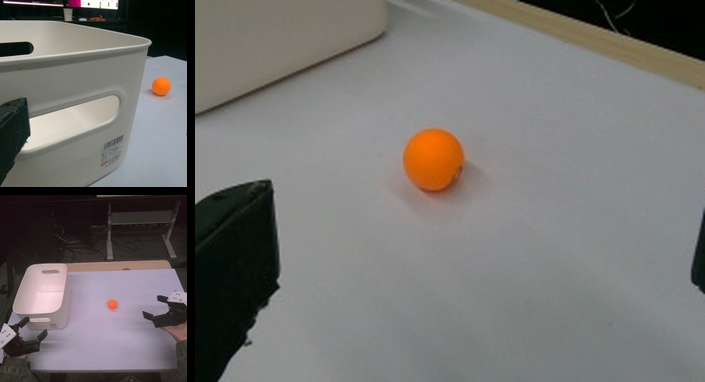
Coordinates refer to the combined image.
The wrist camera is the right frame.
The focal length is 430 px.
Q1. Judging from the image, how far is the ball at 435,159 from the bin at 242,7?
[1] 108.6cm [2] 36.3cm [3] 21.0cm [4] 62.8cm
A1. 3

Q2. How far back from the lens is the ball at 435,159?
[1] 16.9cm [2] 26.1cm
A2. 2

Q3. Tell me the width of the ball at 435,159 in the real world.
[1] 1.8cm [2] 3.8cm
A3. 2

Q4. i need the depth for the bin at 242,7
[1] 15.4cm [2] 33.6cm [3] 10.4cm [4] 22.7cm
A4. 2

